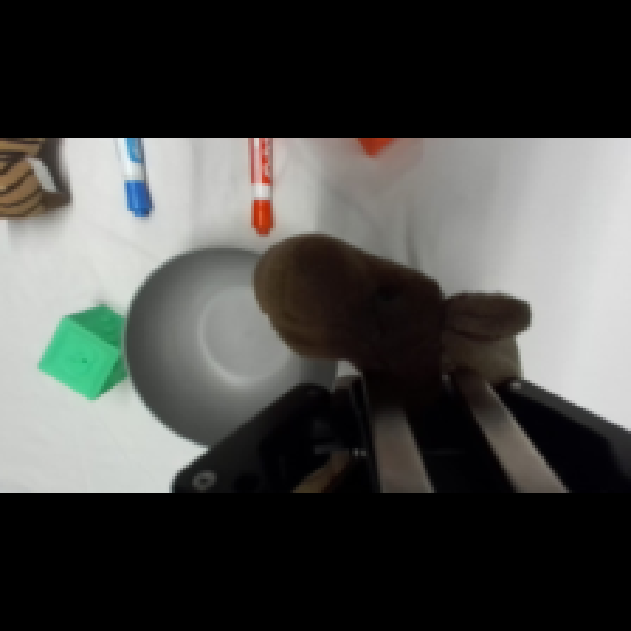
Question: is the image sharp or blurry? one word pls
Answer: Blurry

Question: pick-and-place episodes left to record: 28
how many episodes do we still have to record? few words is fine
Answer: 28 episodes left

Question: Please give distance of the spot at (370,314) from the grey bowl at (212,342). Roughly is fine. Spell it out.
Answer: Twenty-four centimetres.

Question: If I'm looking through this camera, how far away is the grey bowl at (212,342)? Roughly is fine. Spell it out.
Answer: Thirty-three centimetres.

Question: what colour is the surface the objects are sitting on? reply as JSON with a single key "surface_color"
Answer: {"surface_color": "white"}

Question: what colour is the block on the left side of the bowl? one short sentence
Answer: The block is green.

